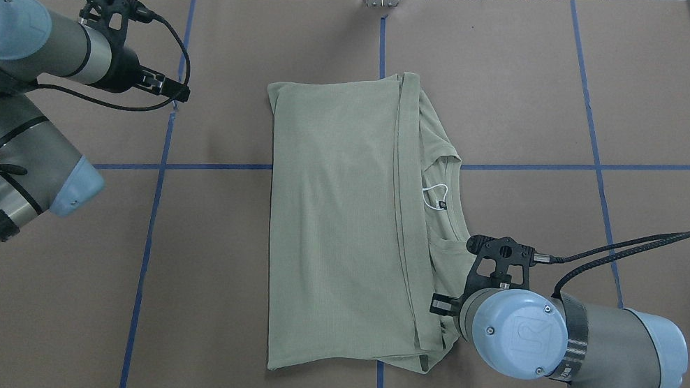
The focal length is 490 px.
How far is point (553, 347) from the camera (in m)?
0.422
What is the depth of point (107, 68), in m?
0.656
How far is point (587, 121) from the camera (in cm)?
93.8
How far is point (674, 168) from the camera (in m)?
0.903
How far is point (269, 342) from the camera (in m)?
0.779
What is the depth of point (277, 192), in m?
0.865
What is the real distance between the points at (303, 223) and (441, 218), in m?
0.237
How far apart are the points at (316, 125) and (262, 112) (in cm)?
11.6
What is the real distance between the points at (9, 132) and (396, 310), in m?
0.561
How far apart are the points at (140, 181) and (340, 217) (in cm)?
37.5
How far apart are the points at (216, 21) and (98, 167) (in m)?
0.378
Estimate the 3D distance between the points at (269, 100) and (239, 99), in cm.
6.0
